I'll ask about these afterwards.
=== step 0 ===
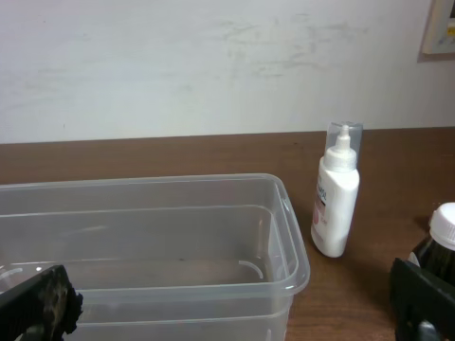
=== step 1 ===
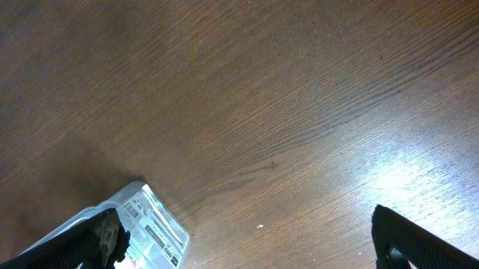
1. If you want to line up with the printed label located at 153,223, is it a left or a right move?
Confirmed: left.
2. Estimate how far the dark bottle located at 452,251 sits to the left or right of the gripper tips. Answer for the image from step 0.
Just about 15.7 centimetres to the right.
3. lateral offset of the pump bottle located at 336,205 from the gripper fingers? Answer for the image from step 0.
It's 11.2 centimetres to the right.
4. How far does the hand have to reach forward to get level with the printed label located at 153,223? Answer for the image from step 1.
Approx. 13.3 centimetres.
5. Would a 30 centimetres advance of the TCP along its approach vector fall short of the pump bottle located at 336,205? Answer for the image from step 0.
No
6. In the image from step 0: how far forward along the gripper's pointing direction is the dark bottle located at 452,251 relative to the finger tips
About 9.2 centimetres.
